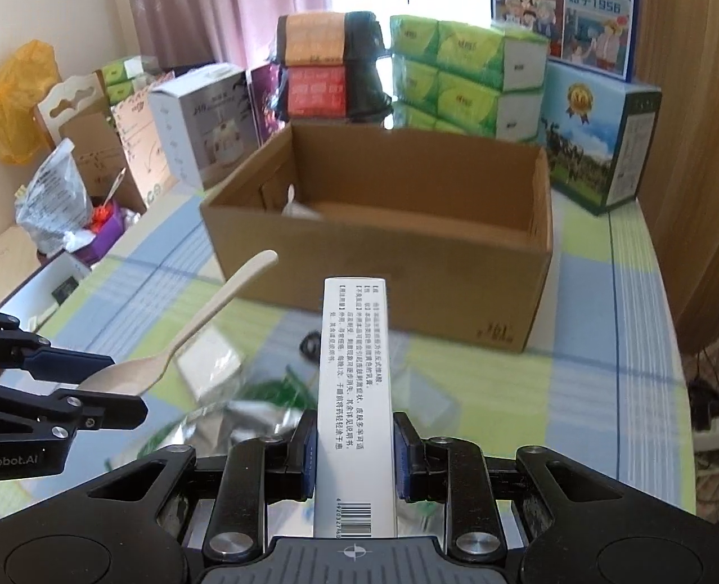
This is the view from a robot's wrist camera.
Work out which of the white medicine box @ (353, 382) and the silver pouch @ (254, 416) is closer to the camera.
white medicine box
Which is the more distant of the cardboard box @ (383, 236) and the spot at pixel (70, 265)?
spot at pixel (70, 265)
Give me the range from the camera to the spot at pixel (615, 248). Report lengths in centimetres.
51.0
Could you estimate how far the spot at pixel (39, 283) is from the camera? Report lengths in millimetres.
862
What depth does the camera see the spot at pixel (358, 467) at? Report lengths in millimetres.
117
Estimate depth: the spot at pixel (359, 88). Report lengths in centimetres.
62.5
